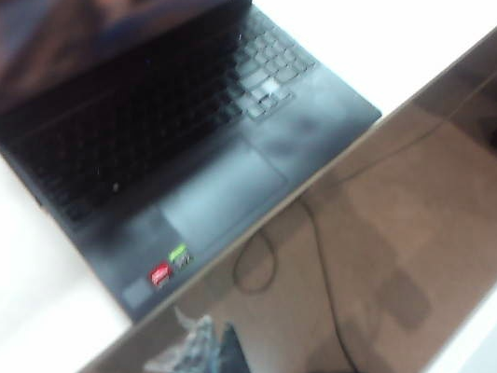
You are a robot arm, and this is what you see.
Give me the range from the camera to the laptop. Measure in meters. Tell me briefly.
It's 0.455 m away.
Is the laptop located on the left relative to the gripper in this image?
yes
